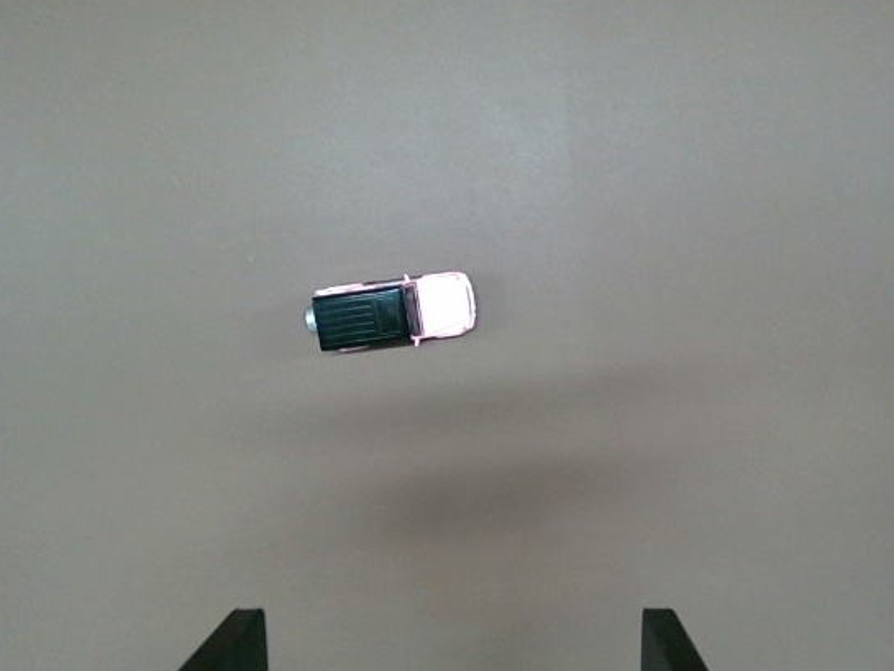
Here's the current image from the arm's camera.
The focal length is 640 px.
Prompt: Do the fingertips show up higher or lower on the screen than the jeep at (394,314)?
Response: lower

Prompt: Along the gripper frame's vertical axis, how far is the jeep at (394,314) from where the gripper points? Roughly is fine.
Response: up: 0.08 meters

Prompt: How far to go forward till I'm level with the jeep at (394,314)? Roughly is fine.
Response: 0.34 meters

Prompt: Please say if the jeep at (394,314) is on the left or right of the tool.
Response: left

